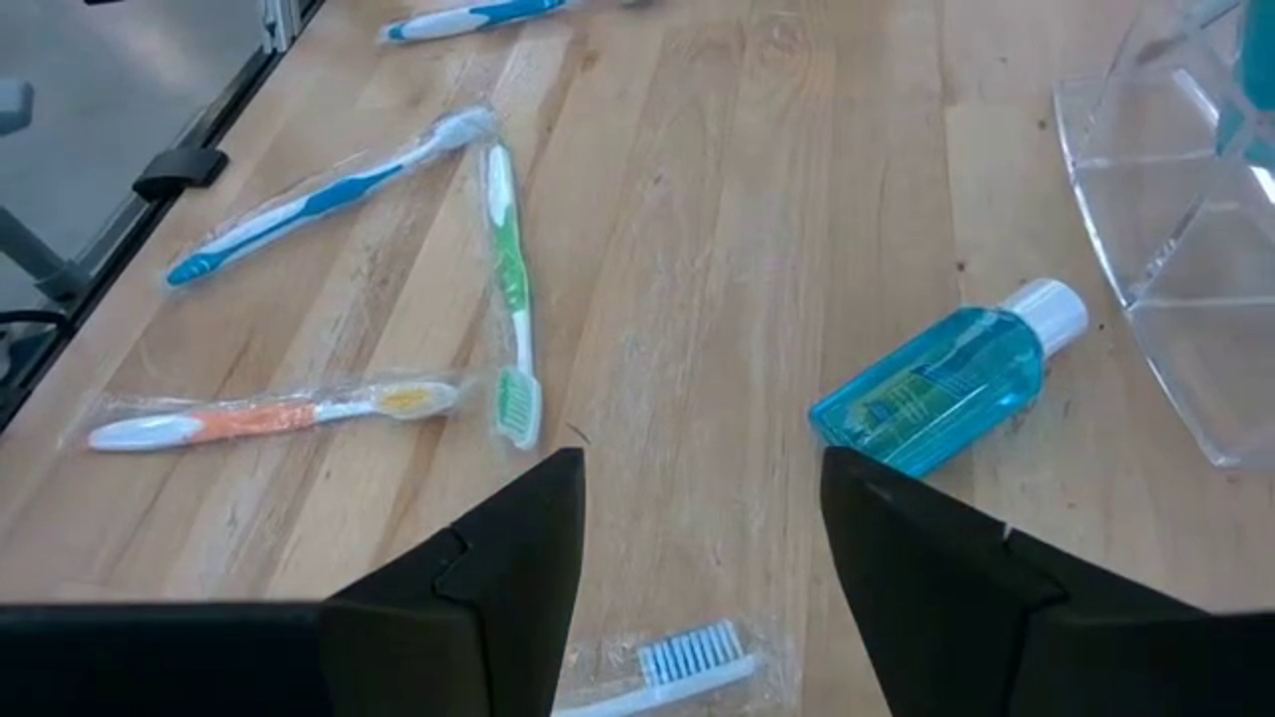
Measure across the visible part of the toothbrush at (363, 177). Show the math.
Physical span ≈ 18.6 cm
Edge pixels: (167, 277), (490, 113)
Span in the image = sqrt((490 - 167)^2 + (277 - 113)^2) = 362 px
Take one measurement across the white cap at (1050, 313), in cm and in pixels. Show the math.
Physical span ≈ 2.1 cm
Edge pixels: (1025, 286), (1072, 337)
Span in the image = sqrt((1072 - 1025)^2 + (337 - 286)^2) = 69 px
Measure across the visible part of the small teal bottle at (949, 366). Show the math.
Physical span ≈ 3.5 cm
Edge pixels: (925, 331), (990, 427)
Span in the image = sqrt((990 - 925)^2 + (427 - 331)^2) = 116 px
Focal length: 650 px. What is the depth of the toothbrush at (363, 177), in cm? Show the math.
Distance = focal length * physical span / span in the image = 650 * 18.6 / 362 = 33.4 cm
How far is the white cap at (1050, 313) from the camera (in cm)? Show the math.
Distance = focal length * physical span / span in the image = 650 * 2.1 / 69 = 19.8 cm
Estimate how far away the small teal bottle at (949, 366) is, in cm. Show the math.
Distance = focal length * physical span / span in the image = 650 * 3.5 / 116 = 19.6 cm
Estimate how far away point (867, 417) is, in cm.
19.3
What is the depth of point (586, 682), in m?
0.187
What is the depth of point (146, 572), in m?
0.240
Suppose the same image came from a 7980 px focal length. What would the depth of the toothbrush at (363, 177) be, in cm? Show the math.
Distance = focal length * physical span / span in the image = 7980 * 18.6 / 362 = 410.0 cm
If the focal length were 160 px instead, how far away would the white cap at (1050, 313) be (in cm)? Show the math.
Distance = focal length * physical span / span in the image = 160 * 2.1 / 69 = 4.9 cm
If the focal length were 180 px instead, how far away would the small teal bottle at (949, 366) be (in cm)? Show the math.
Distance = focal length * physical span / span in the image = 180 * 3.5 / 116 = 5.4 cm
